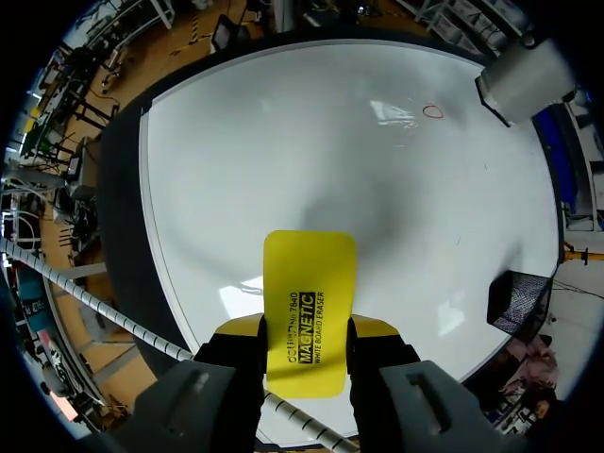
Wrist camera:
**Question:** Find the depth of the eraser at x=310, y=293. Round it.
**Answer:** 4 inches

**Question:** What's the camera depth reading for the point at x=379, y=168? Round it.
**Answer:** 7 inches

**Question:** What is the depth value of the point at x=293, y=76? Round it.
**Answer:** 7 inches

